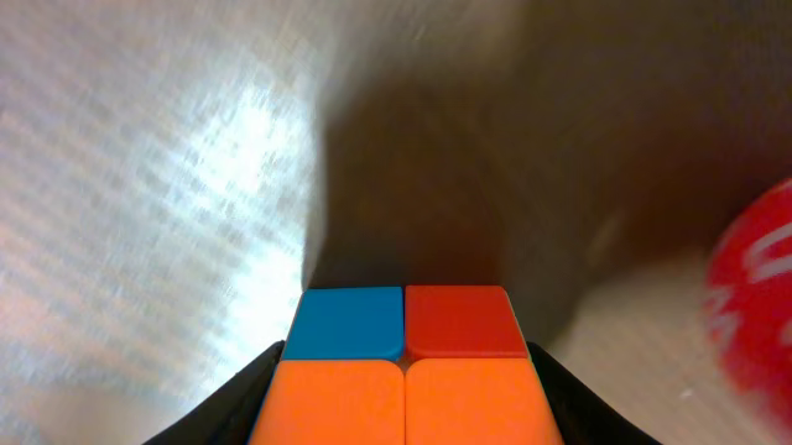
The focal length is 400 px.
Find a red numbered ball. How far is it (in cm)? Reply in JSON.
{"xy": [749, 282], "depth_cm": 7.2}
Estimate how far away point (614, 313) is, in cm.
10.4
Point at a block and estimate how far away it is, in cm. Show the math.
Position in the image: (348, 326)
Endpoints: (294, 322), (403, 323)
Size in the image = √((403 − 294)² + (323 − 322)²) = 109 px
Real size ≈ 2.3 cm
Depth = focal length × real size / size in the image = 400 × 2.3 / 109 = 8.4 cm
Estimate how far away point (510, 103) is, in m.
0.079
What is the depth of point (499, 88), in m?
0.078
